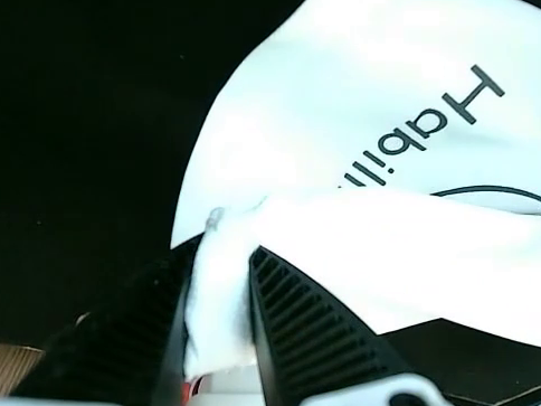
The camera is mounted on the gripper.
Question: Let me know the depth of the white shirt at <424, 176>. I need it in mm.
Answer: 199 millimetres

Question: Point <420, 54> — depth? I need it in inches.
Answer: 7.2 inches

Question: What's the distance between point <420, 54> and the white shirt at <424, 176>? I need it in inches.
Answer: 1.9 inches

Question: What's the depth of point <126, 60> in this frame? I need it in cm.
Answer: 19.2 centimetres

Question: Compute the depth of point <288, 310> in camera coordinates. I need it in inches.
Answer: 4.1 inches

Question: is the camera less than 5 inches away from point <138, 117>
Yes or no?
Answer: no

